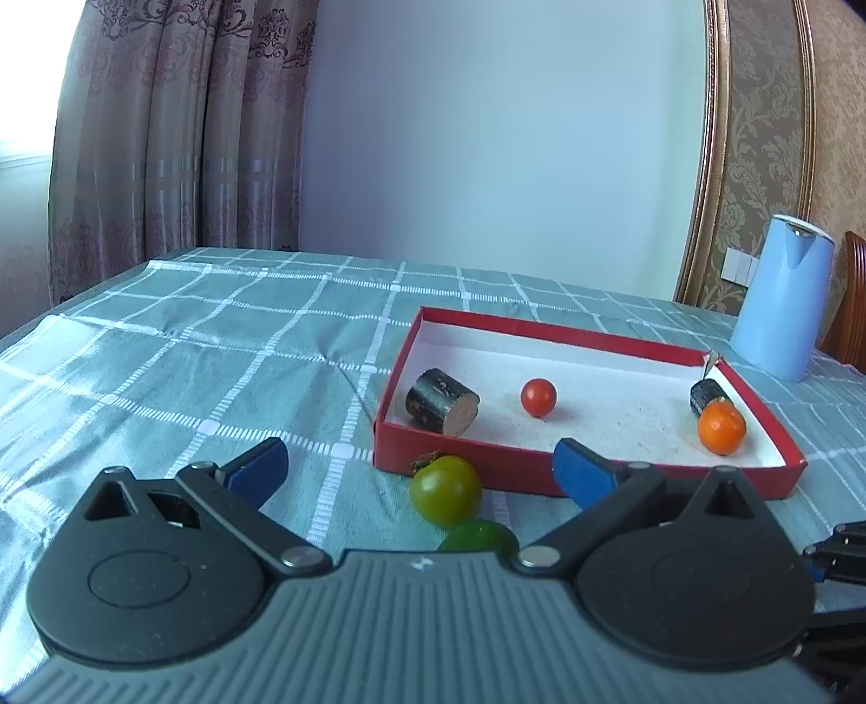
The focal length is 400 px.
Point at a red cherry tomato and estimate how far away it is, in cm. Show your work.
Position in the image: (539, 397)
Endpoints: (525, 410), (552, 383)
Size in the image = √((552 − 525)² + (410 − 383)²) = 38 px
Real size ≈ 2.7 cm
Distance = focal length × real size / size in the image = 400 × 2.7 / 38 = 28.4 cm
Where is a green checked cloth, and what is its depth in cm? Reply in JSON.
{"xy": [190, 352], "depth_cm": 30.2}
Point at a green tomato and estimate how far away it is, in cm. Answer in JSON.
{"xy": [445, 490], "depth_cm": 17.3}
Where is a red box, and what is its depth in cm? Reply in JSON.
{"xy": [514, 461], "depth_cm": 19.6}
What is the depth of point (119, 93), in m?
0.547
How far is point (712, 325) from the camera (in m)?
0.581
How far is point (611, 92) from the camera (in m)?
0.884
